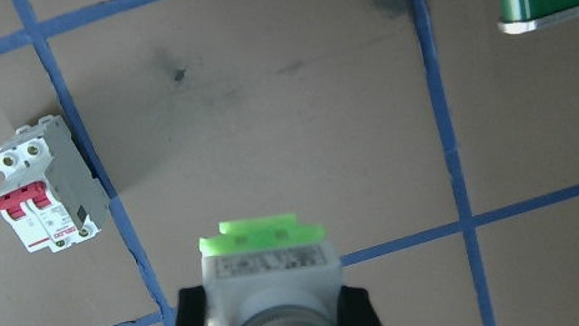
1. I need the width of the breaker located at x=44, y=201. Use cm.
About 6.7 cm.
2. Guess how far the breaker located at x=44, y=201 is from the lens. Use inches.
Its depth is about 14.3 in.
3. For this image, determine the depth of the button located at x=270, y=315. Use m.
It's about 0.140 m away.
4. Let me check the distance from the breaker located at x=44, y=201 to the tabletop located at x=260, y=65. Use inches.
I'd say 6.5 in.
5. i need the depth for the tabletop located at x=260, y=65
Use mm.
Looks like 392 mm.
